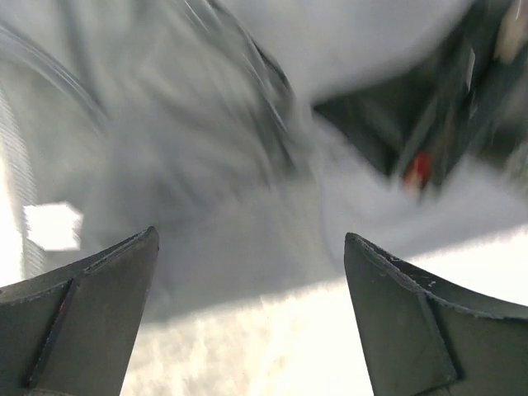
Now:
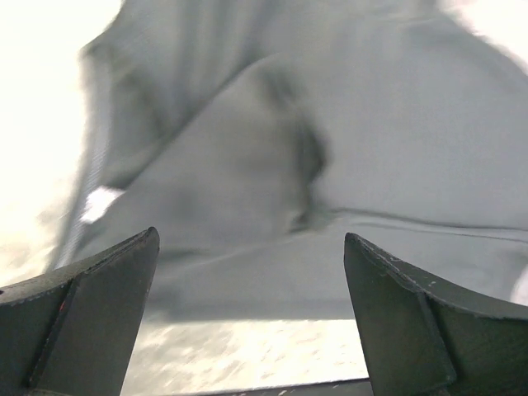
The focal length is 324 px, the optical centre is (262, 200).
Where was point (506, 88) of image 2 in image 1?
hidden
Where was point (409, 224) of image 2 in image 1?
hidden
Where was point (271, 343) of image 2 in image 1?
out of view
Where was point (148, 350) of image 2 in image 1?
out of view
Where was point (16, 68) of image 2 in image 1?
out of view
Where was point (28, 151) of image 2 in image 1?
out of view
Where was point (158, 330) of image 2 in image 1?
out of view
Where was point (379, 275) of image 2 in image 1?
on the gripper
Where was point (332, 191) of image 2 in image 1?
[242, 272]
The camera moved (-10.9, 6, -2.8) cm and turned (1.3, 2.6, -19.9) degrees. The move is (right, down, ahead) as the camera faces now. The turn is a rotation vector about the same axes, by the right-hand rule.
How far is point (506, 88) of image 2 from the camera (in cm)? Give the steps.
Same point in image 1: hidden, so can't triangulate
Estimated depth ≈ 32.6 cm
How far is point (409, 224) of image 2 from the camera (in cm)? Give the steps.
Same point in image 1: hidden, so can't triangulate
Estimated depth ≈ 34.1 cm
